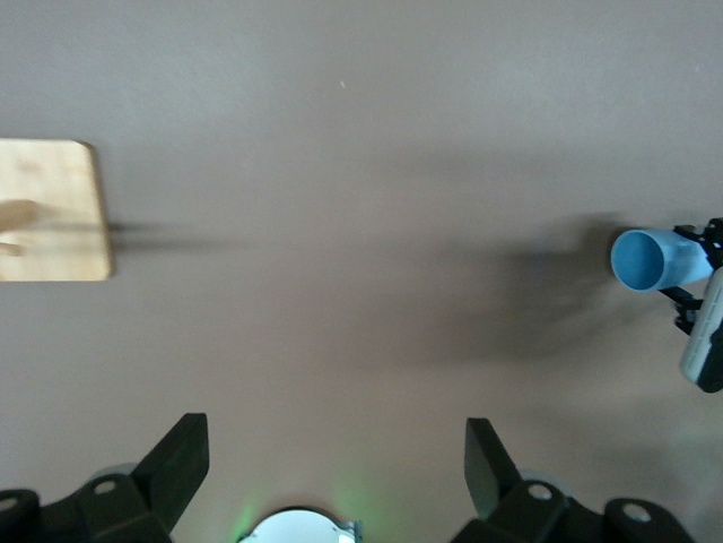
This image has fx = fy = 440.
1. Compute the depth of the cup at [655, 258] in camera coordinates. Reply in plain English.
0.522 meters.
2. Tell me the distance between the cup at [655, 258] and the point at [632, 50]. Reply in plain English.
Around 0.245 meters, point to point.
3. I want to know how far the point at [532, 354] is from the camera. Reply in plain English.
Close to 0.632 meters.
4. Which has the lower depth value, the point at [632, 50] or the point at [582, 246]? Reply in plain English.
The point at [632, 50] is nearer the lens.
5. Depth estimate for the point at [209, 514], please. Reply in plain English.
0.672 meters from the camera.
